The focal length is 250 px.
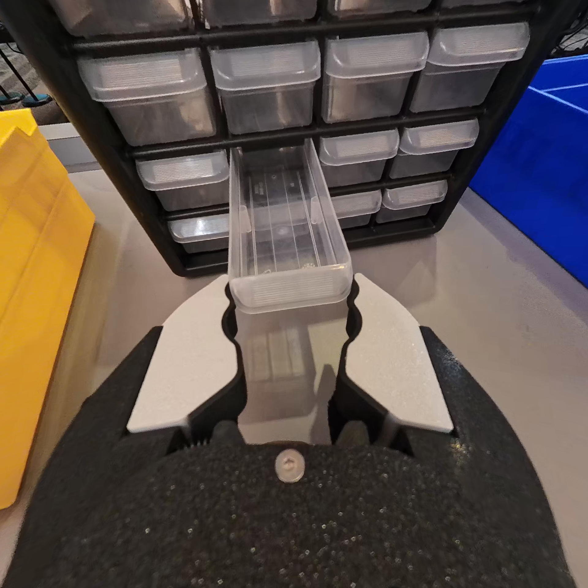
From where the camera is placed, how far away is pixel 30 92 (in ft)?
7.679

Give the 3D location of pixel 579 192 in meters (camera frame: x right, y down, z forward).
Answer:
(0.235, -0.084, 0.203)

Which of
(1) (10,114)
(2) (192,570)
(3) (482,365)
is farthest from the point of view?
(1) (10,114)

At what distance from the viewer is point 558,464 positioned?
0.148 metres

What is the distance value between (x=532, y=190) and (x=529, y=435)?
221mm

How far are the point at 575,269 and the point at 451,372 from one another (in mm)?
258

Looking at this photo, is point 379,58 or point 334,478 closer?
point 334,478

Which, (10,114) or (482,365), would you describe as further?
(10,114)

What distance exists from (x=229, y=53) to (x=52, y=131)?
51.0cm

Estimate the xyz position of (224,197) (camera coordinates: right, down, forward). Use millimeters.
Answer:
(-52, -73, 186)

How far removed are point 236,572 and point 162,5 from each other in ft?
0.617

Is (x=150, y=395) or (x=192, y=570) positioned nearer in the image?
(x=192, y=570)

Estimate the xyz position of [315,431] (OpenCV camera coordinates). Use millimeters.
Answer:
(14, 90, 162)

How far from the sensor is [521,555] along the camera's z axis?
1.63 inches

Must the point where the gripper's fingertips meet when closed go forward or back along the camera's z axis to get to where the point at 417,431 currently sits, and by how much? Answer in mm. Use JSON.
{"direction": "back", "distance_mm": 84}

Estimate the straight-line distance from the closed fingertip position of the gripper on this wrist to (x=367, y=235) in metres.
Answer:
0.127

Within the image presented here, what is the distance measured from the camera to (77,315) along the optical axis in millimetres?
216

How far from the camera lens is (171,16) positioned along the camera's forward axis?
0.111 metres

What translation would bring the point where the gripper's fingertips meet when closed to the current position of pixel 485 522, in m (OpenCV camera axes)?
(0.034, 0.049, -0.101)

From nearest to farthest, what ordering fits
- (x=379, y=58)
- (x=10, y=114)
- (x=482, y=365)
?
(x=379, y=58)
(x=482, y=365)
(x=10, y=114)

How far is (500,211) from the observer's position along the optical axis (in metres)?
0.274

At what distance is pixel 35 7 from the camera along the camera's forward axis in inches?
3.78

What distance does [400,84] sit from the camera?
0.493ft

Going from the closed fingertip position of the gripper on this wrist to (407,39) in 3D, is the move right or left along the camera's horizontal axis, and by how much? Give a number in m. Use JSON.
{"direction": "right", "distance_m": 0.061}

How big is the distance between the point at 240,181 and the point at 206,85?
0.049 metres

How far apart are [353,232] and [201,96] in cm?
15.8

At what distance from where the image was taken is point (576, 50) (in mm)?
2293
